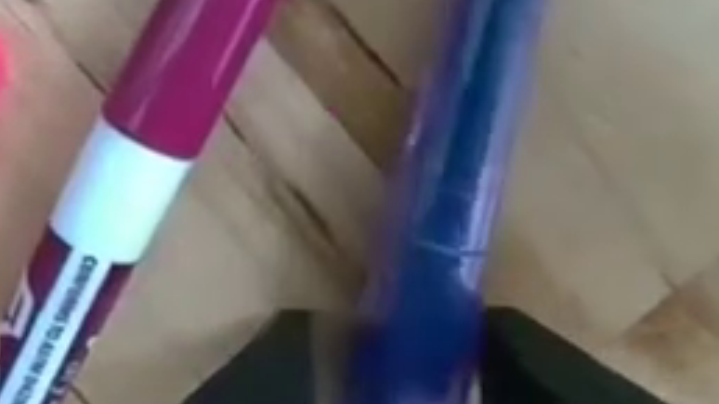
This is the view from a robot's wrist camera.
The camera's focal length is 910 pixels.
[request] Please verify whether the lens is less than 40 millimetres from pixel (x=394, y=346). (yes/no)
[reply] No.
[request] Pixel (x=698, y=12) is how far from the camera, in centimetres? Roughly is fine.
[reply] 10 centimetres.
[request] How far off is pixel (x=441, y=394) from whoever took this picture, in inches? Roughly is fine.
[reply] 4 inches.
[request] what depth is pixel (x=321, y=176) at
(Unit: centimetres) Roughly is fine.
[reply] 10 centimetres.
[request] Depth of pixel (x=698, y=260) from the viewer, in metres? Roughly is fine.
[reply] 0.11 metres.
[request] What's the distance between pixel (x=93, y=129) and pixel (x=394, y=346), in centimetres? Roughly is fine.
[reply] 4 centimetres.
